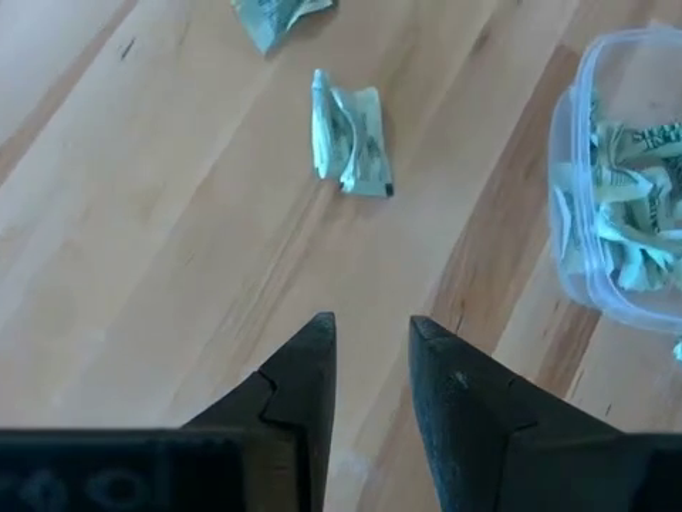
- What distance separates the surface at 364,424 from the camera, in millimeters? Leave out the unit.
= 231
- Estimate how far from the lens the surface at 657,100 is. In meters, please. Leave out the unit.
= 0.277
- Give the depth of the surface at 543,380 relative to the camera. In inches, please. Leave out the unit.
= 9.5
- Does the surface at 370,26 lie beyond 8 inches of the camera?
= Yes
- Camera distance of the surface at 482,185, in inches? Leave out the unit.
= 10.2
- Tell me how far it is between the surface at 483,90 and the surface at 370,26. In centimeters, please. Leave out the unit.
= 7.6
